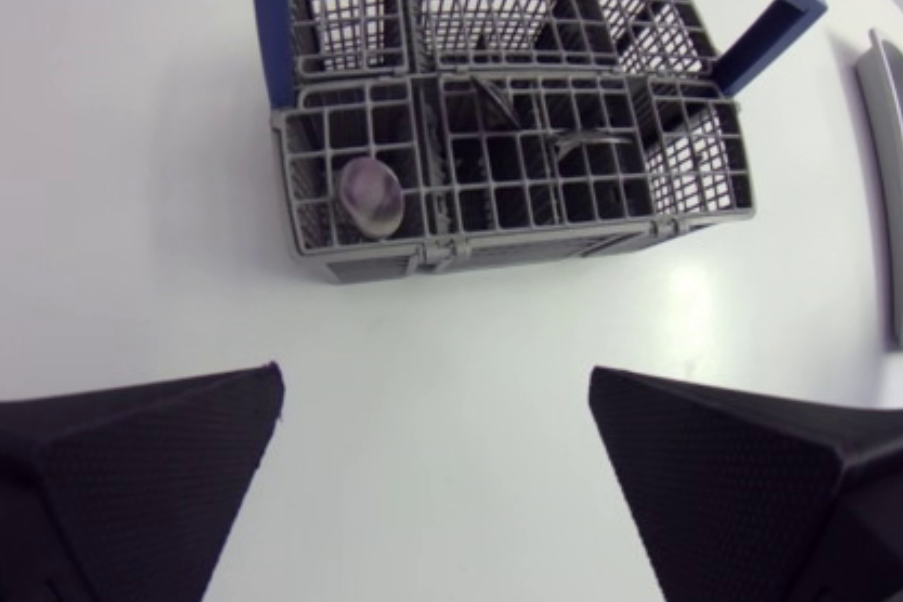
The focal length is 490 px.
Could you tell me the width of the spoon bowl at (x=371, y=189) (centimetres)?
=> 2.8 centimetres
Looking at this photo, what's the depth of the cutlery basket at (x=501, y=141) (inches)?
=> 7.8 inches
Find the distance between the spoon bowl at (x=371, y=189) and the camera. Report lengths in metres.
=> 0.163 metres
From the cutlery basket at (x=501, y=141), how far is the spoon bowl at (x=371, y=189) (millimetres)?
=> 65 millimetres
